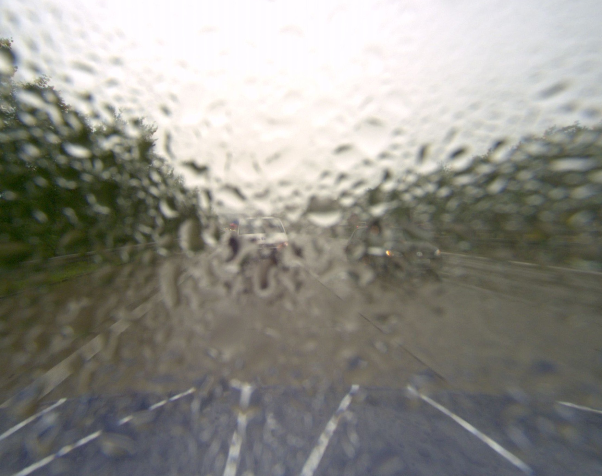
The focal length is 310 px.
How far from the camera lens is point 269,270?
11680mm

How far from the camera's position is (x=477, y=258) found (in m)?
15.6

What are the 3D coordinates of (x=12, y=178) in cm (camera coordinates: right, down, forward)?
(-1440, -293, 1327)

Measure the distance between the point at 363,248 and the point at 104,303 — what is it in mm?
8284

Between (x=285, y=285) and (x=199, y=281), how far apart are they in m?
2.71

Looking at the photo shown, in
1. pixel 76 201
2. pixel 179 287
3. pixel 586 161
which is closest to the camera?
pixel 179 287

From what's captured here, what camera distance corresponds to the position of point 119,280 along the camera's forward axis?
31.2 feet

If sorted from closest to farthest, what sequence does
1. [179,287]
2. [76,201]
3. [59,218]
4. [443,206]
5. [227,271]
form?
[179,287] < [227,271] < [59,218] < [76,201] < [443,206]

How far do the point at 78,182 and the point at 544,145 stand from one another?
2070 inches

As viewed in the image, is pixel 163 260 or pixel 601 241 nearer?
pixel 601 241

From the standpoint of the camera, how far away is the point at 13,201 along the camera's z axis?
42.9ft

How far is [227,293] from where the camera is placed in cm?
757

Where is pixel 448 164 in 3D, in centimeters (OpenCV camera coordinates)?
(2879, -1508, 6900)

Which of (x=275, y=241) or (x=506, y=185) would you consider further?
(x=506, y=185)

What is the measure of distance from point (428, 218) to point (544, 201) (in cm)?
2170

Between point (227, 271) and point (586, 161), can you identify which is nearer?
point (227, 271)

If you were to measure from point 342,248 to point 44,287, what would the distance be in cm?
1016

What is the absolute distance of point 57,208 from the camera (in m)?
15.1

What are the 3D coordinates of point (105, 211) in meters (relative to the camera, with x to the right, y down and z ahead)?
(-13.91, -1.84, 19.94)

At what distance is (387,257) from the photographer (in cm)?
1106

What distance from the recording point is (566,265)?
12036 mm

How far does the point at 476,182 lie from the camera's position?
5761cm

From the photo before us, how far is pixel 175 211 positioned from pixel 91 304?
3321cm
